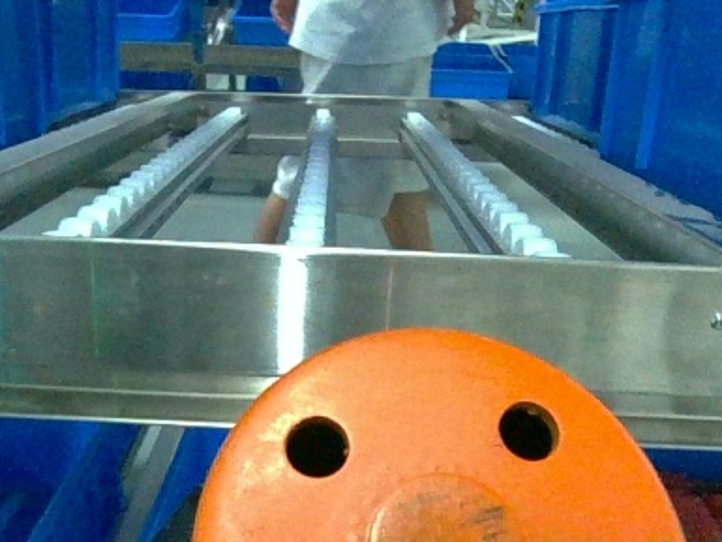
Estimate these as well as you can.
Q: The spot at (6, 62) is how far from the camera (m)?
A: 0.701 m
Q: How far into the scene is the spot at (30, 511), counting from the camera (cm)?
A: 100.4 cm
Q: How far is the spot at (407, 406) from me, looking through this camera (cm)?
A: 6.8 cm
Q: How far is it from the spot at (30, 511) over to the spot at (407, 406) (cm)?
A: 109.5 cm
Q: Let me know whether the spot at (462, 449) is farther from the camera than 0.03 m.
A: Yes
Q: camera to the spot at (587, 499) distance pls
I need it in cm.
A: 6.7 cm
